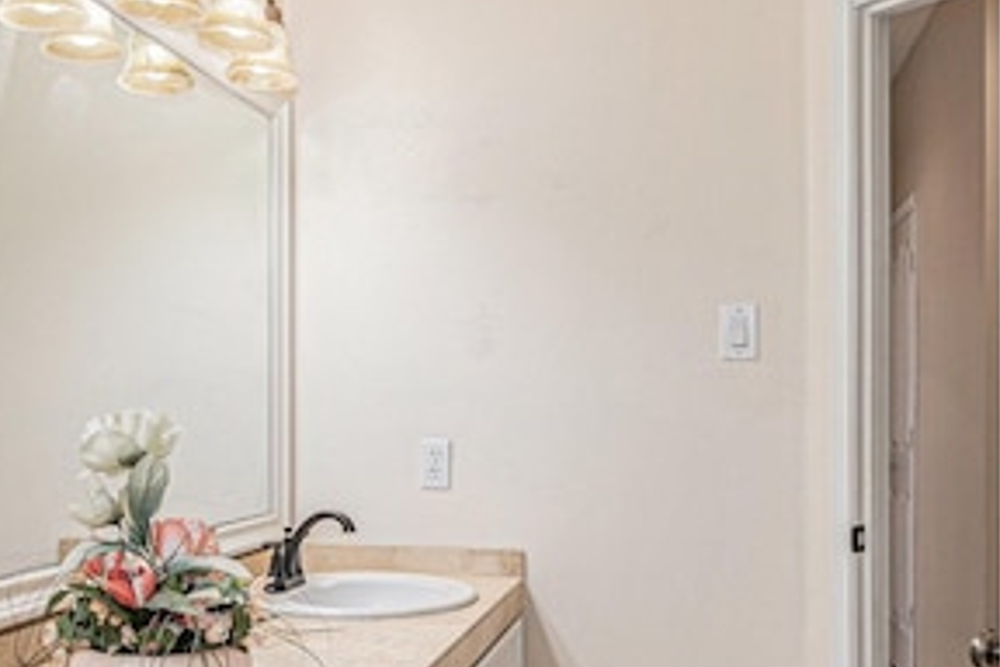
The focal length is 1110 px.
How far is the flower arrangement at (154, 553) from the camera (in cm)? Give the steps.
Edge pixels: (152, 412), (152, 657)
Physical span ≈ 31.5 cm
Apparent span = 657 - 412 = 245 px
Distance from the camera = focal length × physical span / apparent span = 1110 × 31.5 / 245 = 142.7 cm
